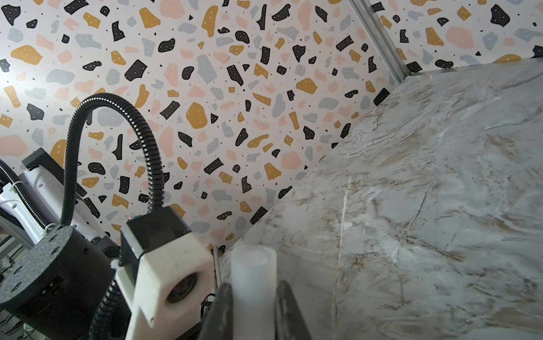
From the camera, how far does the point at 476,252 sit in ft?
1.131

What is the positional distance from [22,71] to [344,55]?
2.739ft

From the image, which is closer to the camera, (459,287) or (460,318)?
(460,318)

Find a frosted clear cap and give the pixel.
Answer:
(253, 304)

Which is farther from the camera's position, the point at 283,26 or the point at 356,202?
the point at 283,26

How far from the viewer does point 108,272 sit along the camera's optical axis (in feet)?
0.685

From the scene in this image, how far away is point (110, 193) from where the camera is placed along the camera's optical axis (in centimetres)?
70.5

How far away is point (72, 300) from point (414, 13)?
811 mm

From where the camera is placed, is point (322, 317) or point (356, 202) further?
point (356, 202)

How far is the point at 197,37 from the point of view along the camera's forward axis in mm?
685

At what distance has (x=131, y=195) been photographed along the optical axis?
2.360 ft

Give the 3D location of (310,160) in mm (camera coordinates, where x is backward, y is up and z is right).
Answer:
(-828, 30, 114)

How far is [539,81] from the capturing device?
0.464 metres

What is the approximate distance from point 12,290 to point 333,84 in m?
0.779

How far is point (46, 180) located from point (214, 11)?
0.542m

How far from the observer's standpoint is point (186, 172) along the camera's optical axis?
744 millimetres

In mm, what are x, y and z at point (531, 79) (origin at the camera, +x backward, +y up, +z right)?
(-477, 145, 436)

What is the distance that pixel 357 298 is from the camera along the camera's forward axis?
40.2 centimetres
